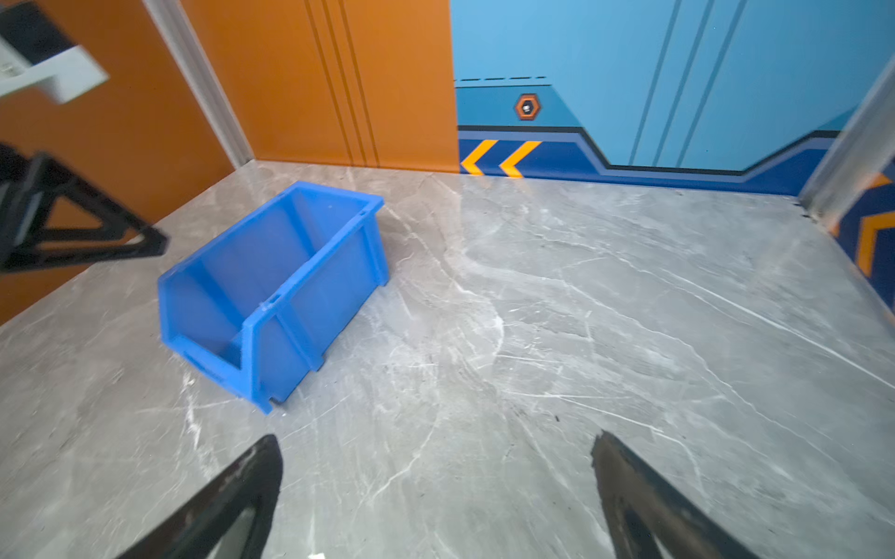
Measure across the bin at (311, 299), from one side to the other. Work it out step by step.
Actual size ≈ 17.7 cm
Edge pixels: (224, 232), (344, 327)
Size in pixels = sqrt((344 - 224)^2 + (327 - 232)^2) = 153 px
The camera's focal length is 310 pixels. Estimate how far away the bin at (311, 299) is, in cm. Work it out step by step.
Depth = focal length * actual size / size in pixels = 310 * 17.7 / 153 = 35.9 cm
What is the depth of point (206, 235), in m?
0.595
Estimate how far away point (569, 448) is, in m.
0.274
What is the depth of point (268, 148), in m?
0.842
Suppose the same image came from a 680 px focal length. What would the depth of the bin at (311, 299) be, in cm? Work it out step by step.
Depth = focal length * actual size / size in pixels = 680 * 17.7 / 153 = 78.7 cm
